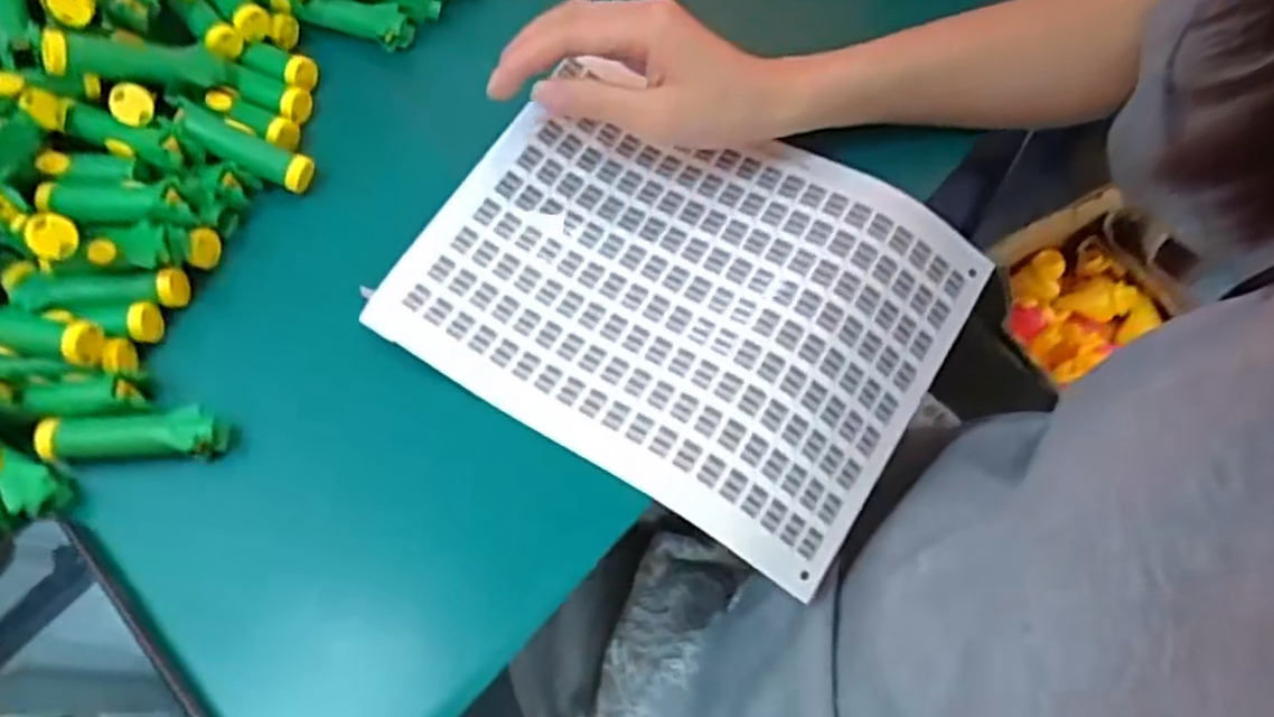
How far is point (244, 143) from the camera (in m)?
0.431
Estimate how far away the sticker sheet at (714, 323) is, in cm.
42.9
